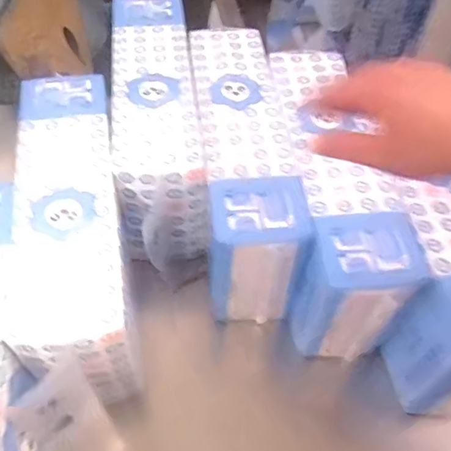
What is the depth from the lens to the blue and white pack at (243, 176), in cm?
55.8
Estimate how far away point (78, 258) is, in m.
0.440
